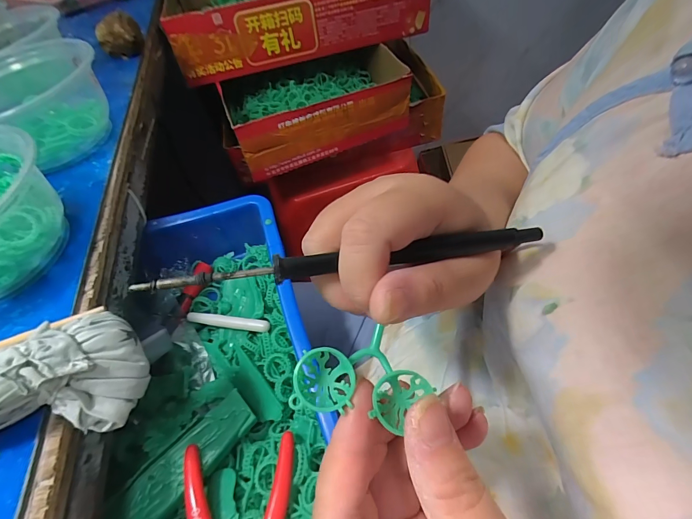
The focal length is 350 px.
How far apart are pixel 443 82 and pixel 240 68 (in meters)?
0.553

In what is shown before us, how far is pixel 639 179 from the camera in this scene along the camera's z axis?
5.73 inches

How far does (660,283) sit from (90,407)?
0.263 metres

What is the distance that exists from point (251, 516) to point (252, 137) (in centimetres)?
42.6

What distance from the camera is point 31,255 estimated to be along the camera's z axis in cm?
22.8

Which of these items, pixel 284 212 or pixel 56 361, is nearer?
pixel 56 361

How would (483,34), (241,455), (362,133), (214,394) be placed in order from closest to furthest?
(241,455), (214,394), (362,133), (483,34)

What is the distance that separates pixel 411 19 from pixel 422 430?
62.5 cm

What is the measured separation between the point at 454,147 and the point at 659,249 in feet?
3.347

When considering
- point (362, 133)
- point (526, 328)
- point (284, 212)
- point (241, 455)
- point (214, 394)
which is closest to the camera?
point (526, 328)

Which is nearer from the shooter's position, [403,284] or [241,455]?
[403,284]

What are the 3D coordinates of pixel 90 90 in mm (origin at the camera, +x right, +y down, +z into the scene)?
(-238, -158, 326)

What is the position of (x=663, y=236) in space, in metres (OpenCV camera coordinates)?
(0.120, -0.009, 0.132)

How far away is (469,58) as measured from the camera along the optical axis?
0.862 metres

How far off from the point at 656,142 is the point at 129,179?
375mm

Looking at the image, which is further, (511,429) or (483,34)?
(483,34)

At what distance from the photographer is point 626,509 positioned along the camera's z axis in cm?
11.0

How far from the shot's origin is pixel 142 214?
0.329 m

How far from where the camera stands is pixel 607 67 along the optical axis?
185mm

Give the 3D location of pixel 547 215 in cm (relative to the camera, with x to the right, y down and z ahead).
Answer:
(9.9, -2.2, 17.2)

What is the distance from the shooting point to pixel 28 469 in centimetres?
17.2

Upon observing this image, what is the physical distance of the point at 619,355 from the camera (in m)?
0.128

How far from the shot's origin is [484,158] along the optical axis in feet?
0.976
